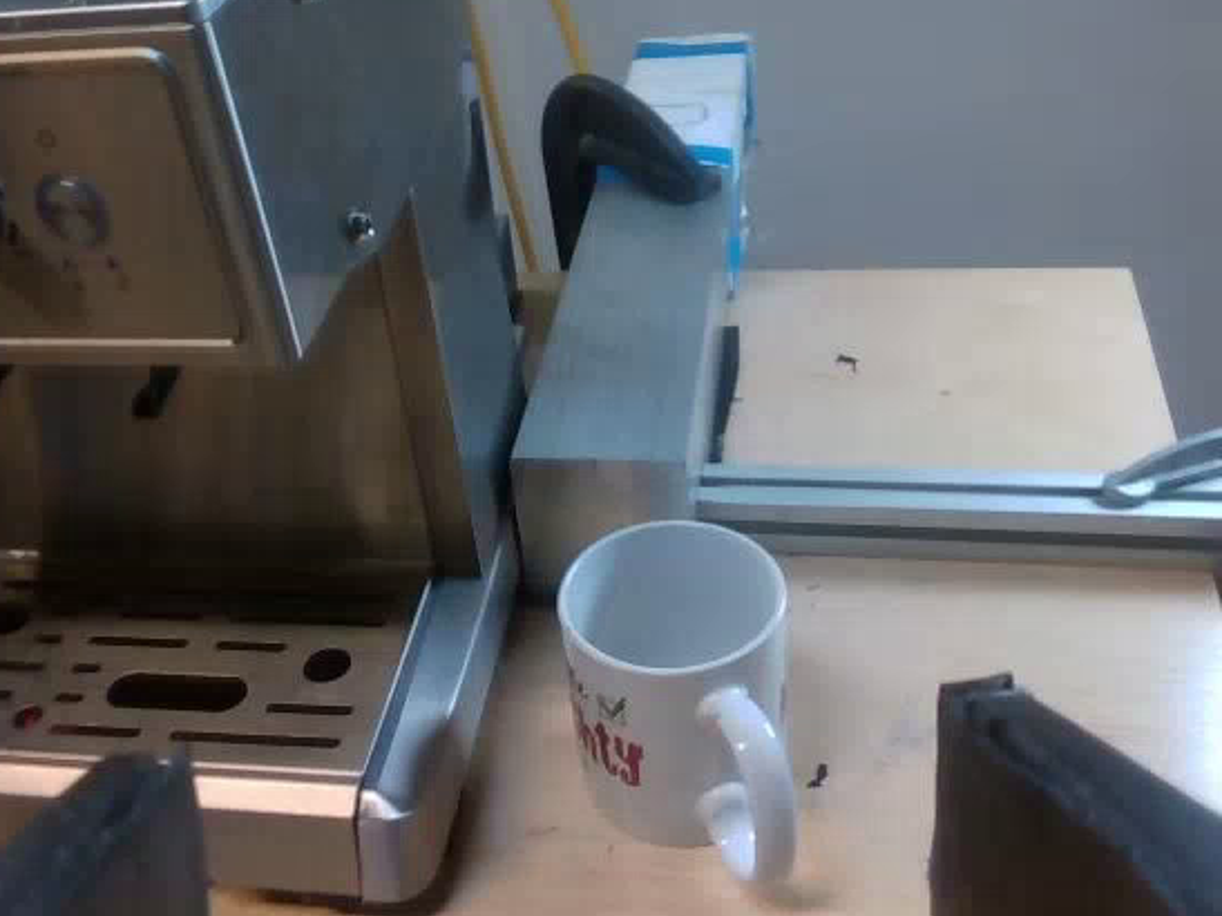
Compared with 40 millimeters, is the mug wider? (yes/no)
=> Yes
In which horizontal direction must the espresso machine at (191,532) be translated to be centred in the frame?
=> Right
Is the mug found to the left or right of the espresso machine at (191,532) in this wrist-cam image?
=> Right
